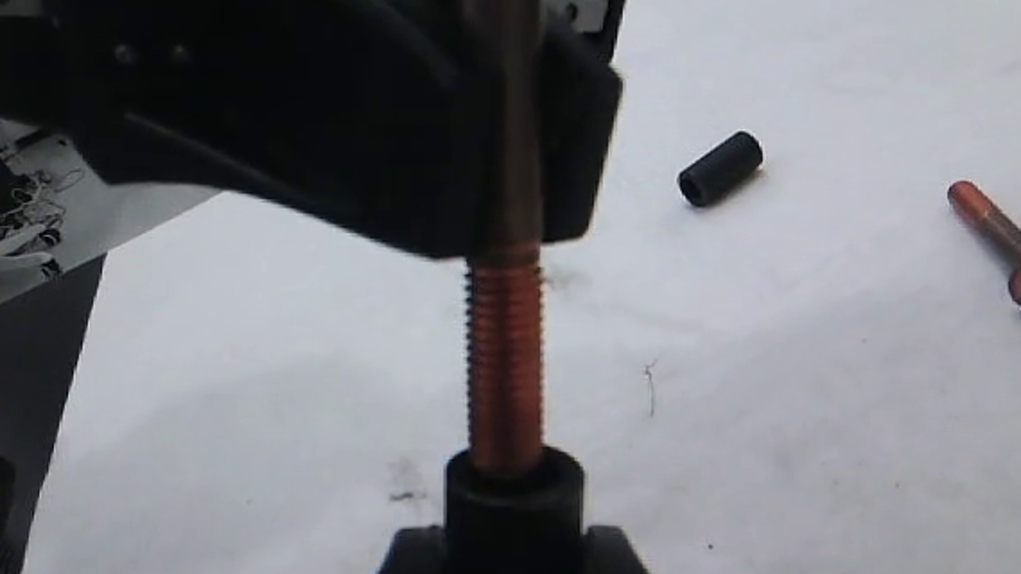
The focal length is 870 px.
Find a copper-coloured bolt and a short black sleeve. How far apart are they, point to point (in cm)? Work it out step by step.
Copper-coloured bolt: pixel (1003, 246), depth: about 29.2 cm
Short black sleeve: pixel (722, 167), depth: about 37.1 cm
Offset across the image: about 8.5 cm
Depth offset = 37.1 - 29.2 = 7.9 cm
Straight-line distance = sqrt(offset across the image^2 + depth offset^2) = sqrt(8.5^2 + 7.9^2) = 11.6 cm
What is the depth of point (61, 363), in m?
0.50
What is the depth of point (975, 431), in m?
0.25
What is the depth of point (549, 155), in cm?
9.7
